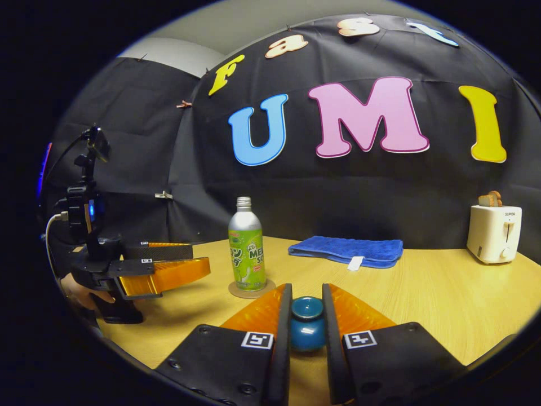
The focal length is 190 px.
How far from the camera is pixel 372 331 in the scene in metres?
0.05

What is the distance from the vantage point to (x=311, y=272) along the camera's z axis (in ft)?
1.43

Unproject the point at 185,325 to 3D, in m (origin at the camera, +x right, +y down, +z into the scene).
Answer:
(-0.153, 0.215, 0.204)

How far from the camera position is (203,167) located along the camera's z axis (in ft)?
3.87

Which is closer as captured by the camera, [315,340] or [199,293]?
[315,340]

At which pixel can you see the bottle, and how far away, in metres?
(247, 250), 0.322 metres

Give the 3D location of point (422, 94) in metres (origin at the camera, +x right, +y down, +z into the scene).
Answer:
(0.469, -0.426, 0.330)

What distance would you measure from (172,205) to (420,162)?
1.35m

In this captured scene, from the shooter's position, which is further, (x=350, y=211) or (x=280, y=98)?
(x=280, y=98)

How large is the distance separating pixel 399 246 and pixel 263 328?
0.57 metres

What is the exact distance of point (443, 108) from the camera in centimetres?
29.5

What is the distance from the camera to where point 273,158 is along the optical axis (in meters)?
0.80

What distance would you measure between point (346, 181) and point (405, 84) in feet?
1.59

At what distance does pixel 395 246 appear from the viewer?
0.47 m

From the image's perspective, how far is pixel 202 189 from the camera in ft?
3.77

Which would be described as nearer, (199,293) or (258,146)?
(199,293)

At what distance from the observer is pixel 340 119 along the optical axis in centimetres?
56.3

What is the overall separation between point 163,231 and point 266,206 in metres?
0.73
